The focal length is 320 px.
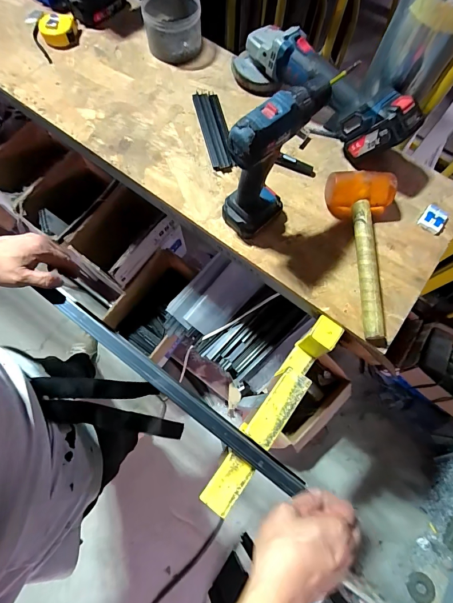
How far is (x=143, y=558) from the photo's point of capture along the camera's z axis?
117.9 centimetres

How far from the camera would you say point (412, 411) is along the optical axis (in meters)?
1.345

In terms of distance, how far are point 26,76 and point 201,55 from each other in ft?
1.184

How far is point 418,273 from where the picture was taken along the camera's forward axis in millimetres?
540

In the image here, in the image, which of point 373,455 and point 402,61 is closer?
point 402,61

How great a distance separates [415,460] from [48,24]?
1836mm

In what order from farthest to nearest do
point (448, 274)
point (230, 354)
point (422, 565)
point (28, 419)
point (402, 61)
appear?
point (422, 565) > point (448, 274) > point (230, 354) > point (402, 61) > point (28, 419)

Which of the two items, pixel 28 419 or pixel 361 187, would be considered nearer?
pixel 28 419

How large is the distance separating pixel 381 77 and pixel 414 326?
3.373 feet

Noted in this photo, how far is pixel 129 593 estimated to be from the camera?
3.702 ft

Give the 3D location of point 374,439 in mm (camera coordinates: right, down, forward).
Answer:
(634, 592, 1362)

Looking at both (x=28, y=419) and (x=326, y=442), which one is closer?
(x=28, y=419)

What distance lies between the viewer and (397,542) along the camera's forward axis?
126.2 centimetres

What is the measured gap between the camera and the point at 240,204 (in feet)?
1.622

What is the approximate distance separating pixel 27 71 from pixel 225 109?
1.360 ft

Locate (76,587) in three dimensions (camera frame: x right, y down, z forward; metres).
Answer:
(-0.537, 1.024, 1.137)

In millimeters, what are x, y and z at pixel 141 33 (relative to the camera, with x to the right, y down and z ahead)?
(-180, -568, 673)

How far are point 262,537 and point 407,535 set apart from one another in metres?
1.354

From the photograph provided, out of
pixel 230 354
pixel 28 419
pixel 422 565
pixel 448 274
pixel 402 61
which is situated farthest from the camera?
pixel 422 565

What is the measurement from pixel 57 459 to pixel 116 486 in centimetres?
103.0

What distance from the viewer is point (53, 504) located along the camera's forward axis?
15.01 inches

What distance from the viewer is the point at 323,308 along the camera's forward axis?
519mm

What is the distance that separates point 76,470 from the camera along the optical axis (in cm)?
42.1
